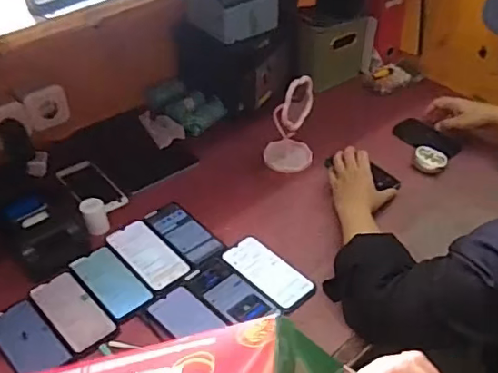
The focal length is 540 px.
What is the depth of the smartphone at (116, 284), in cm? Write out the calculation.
Opposite edges: (83, 257), (134, 313)
True size across the line of sight ~ 12.6 cm
Size in the image = sqrt((134 - 83)**2 + (313 - 257)**2) = 76 px
Depth = focal length * true size / size in the image = 540 * 12.6 / 76 = 89.5 cm
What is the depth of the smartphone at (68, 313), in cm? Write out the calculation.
Opposite edges: (47, 282), (98, 344)
True size across the line of sight ~ 12.7 cm
Size in the image = sqrt((98 - 47)**2 + (344 - 282)**2) = 80 px
Depth = focal length * true size / size in the image = 540 * 12.7 / 80 = 85.7 cm
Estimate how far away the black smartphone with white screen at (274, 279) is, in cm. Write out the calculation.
Opposite edges: (236, 244), (303, 303)
True size across the line of sight ~ 15.2 cm
Size in the image = sqrt((303 - 236)**2 + (303 - 244)**2) = 89 px
Depth = focal length * true size / size in the image = 540 * 15.2 / 89 = 92.2 cm
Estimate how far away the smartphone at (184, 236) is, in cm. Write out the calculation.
Opposite edges: (158, 209), (210, 258)
True size across the line of sight ~ 13.0 cm
Size in the image = sqrt((210 - 158)**2 + (258 - 209)**2) = 71 px
Depth = focal length * true size / size in the image = 540 * 13.0 / 71 = 98.9 cm
